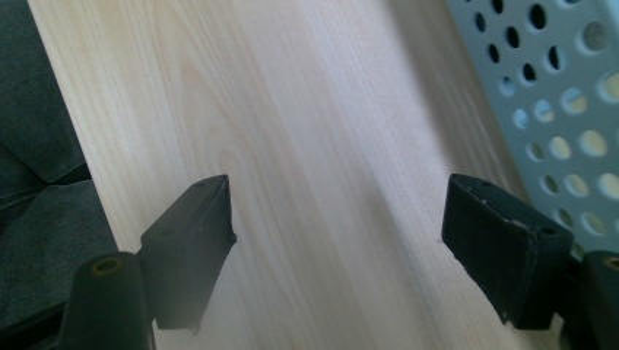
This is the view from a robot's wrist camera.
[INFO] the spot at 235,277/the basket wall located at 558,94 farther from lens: the spot at 235,277
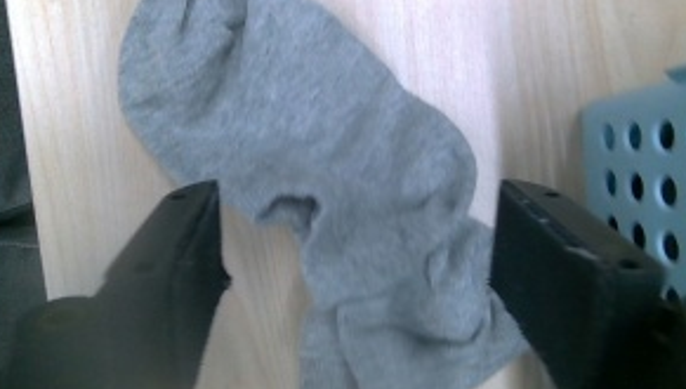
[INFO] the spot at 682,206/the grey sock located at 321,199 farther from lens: the grey sock located at 321,199
